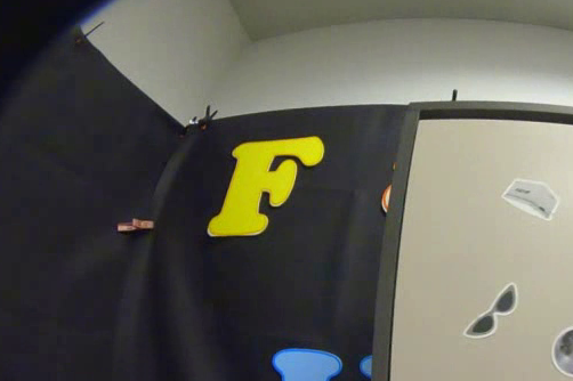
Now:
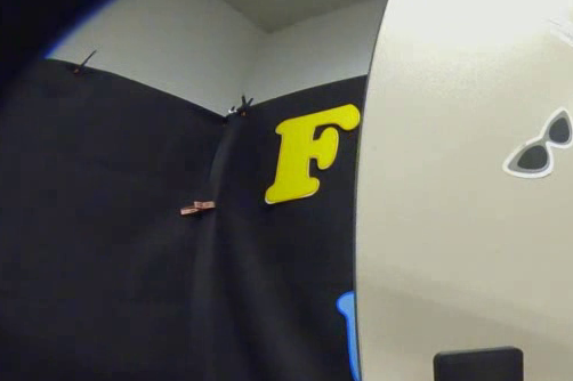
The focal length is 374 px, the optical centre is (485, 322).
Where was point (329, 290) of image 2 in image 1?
[268, 345]
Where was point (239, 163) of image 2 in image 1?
[185, 182]
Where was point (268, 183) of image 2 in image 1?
[214, 211]
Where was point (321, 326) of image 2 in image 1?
out of view
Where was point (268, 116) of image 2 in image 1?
[228, 135]
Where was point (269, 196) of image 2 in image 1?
[213, 227]
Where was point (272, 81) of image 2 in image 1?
[241, 95]
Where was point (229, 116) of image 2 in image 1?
[189, 127]
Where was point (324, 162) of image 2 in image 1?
[277, 199]
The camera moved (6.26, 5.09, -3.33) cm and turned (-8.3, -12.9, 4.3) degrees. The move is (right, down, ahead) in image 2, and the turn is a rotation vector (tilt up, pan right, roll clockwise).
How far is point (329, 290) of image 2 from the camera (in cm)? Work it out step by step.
Same point in image 1: (268, 345)
Lens distortion: too large to triangulate
Depth by eye ≈ 86.7 cm
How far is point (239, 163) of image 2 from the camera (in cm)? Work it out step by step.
Same point in image 1: (185, 182)
Lens distortion: too large to triangulate
Depth by eye ≈ 84.9 cm
